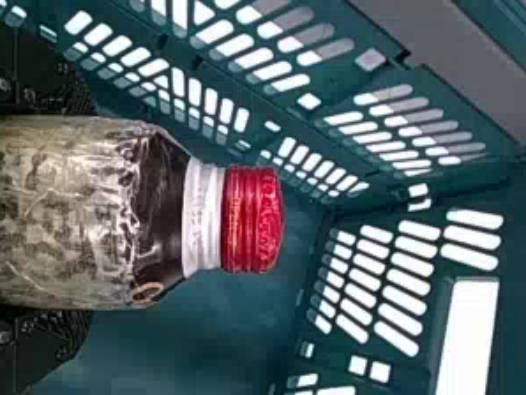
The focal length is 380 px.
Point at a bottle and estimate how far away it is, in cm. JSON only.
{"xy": [53, 212], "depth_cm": 12.2}
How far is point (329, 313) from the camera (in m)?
0.340
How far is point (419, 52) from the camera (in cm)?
18.1
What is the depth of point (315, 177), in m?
0.338
